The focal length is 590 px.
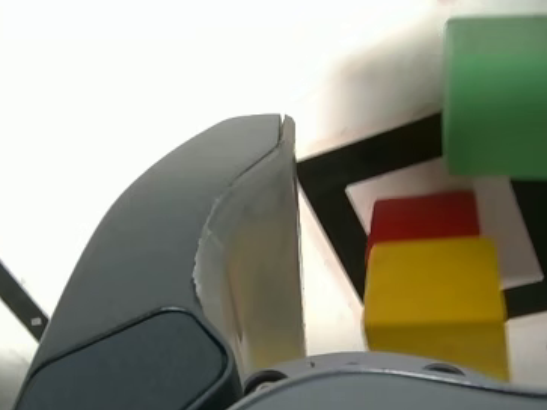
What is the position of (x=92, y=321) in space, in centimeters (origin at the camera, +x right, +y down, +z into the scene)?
(-2.3, 1.5, 7.6)

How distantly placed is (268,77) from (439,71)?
2.49 inches

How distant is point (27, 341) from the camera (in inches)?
13.60

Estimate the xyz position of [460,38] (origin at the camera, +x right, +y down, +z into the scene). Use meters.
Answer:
(0.058, -0.052, 0.178)

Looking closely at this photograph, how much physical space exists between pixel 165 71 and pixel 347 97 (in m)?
0.07

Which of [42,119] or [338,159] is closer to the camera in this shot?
[338,159]

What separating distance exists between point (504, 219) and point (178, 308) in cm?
19.1

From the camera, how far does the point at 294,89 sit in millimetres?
224

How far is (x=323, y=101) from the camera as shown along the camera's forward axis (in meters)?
0.22

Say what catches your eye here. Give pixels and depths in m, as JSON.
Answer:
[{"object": "green cube", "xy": [519, 97], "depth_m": 0.166}]

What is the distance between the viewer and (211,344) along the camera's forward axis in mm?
70

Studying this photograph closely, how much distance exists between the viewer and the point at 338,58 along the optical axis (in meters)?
0.21

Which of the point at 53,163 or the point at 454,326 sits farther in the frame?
the point at 53,163

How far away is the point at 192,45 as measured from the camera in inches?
8.77

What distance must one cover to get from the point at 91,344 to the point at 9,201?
24.0 cm

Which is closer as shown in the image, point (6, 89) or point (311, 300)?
point (6, 89)

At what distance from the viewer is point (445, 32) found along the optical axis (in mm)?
193

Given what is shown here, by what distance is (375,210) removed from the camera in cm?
23.8
